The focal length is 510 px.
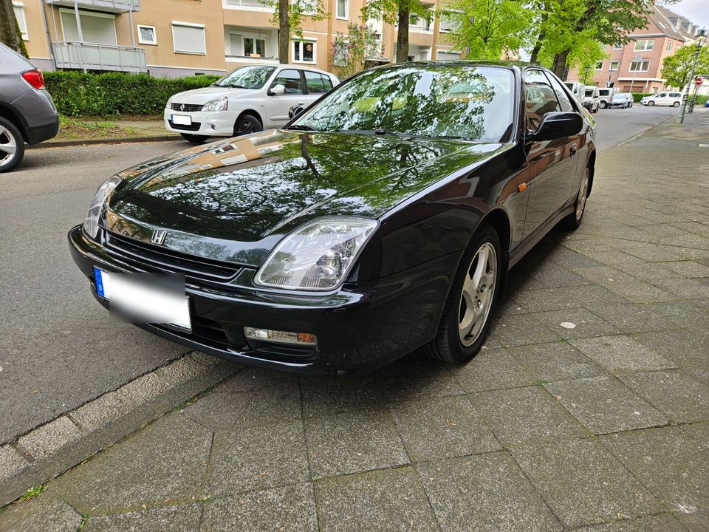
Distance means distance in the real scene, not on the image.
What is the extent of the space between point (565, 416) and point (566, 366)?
44 centimetres

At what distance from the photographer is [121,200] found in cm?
230

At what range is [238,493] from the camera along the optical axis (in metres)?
1.72

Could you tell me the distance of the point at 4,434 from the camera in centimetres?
198

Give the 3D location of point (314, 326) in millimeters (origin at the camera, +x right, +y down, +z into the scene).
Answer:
(-135, 206, 1736)

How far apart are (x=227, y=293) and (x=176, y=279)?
0.83 ft

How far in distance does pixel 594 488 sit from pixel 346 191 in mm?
1422

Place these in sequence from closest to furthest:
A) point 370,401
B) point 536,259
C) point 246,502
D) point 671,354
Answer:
1. point 246,502
2. point 370,401
3. point 671,354
4. point 536,259

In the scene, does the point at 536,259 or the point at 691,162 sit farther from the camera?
the point at 691,162

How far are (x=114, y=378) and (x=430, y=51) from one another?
42789mm

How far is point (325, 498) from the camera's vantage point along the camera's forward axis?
5.58ft

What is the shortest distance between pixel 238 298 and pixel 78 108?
1340cm

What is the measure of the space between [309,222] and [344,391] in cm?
84

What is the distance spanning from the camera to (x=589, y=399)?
227 centimetres

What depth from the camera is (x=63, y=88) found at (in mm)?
12453

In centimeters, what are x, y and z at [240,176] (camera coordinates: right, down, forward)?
(-53, -42, 236)

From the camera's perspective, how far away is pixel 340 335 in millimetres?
1760

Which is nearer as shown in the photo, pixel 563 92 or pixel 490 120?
pixel 490 120

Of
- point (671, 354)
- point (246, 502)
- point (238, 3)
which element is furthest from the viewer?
point (238, 3)

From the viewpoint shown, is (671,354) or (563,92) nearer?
(671,354)

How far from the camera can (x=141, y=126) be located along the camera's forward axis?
40.5 ft

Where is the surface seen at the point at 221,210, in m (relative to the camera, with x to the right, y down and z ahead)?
(-0.53, -0.22, 2.02)

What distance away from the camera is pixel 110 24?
84.7 feet
